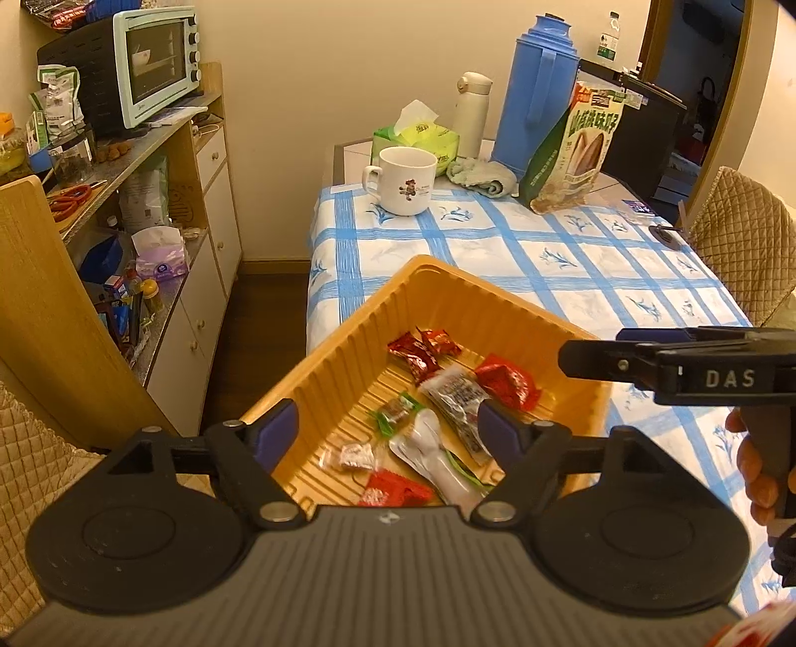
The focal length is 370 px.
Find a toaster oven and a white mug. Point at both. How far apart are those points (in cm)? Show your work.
Toaster oven: at (154, 65), depth ≈ 64.7 cm
White mug: at (403, 182), depth ≈ 48.5 cm
Offset across the image ≈ 77.3 cm
Depth offset = 64.7 − 48.5 = 16.2 cm
Straight-line distance = √(offset across the image² + depth offset²) = √(77.3² + 16.2²) = 79.0 cm
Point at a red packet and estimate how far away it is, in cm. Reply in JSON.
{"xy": [508, 381], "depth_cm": 30.4}
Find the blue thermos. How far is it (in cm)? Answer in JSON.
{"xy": [538, 95], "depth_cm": 53.0}
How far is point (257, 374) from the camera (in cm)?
115.5
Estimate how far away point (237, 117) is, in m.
1.07
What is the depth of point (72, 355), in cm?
49.5
